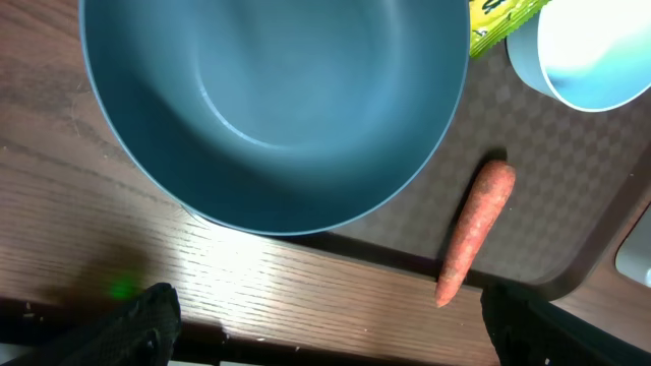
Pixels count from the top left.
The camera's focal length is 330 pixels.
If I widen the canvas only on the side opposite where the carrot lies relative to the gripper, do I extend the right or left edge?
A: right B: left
B

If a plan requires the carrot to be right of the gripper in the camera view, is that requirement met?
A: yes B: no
A

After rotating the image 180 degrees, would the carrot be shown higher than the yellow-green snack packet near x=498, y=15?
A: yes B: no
A

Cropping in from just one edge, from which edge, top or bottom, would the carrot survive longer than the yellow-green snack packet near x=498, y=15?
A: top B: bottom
A

